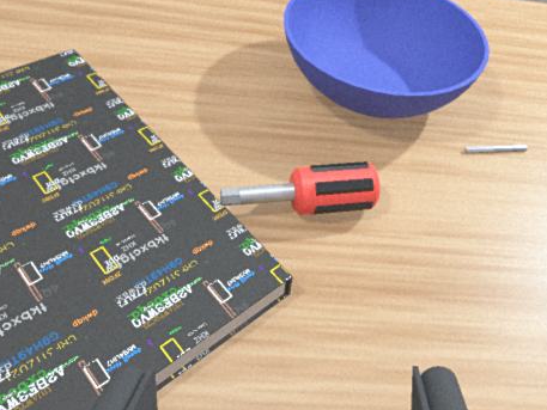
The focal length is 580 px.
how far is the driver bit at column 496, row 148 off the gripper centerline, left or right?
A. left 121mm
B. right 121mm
B.

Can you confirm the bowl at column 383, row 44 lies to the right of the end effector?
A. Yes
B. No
A.

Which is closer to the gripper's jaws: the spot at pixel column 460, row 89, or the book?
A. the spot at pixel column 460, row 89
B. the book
B.

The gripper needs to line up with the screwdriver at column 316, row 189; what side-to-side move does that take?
Right 3mm.

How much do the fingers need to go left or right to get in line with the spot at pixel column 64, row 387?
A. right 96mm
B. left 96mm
B.

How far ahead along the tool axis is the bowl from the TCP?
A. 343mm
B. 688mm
A.

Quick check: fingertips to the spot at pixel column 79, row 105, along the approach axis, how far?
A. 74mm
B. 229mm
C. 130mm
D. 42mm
B.

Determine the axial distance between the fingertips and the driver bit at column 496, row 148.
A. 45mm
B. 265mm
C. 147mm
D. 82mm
B.

